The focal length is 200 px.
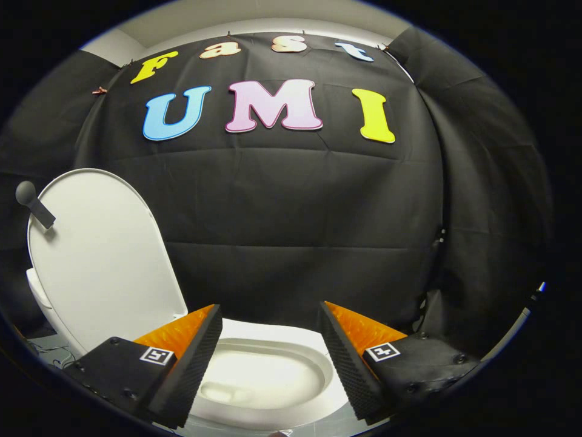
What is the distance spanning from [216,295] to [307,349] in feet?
1.488

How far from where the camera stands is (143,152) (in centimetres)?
62.1

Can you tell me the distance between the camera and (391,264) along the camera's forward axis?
0.702 m

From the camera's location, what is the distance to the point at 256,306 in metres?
0.667

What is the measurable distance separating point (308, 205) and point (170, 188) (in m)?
0.512

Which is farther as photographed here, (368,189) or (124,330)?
(368,189)

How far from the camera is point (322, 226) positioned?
2.231 ft

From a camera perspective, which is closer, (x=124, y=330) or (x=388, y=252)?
(x=124, y=330)

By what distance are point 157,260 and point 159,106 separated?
79.0 centimetres

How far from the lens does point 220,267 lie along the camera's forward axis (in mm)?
655

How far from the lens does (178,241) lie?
0.641 m

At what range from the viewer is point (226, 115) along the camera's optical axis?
2.129 ft

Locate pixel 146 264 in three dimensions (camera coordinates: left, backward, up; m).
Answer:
(0.360, -0.389, -0.132)

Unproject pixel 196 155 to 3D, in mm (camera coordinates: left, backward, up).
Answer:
(341, -644, 272)

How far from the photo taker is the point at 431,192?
2.344 feet

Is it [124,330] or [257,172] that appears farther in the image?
[257,172]

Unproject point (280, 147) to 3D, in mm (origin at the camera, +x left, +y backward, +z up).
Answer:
(30, -667, 289)

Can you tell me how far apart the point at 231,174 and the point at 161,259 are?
15.61 inches

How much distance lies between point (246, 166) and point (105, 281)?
584 millimetres

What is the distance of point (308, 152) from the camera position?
0.673 metres

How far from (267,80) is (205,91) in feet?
0.891
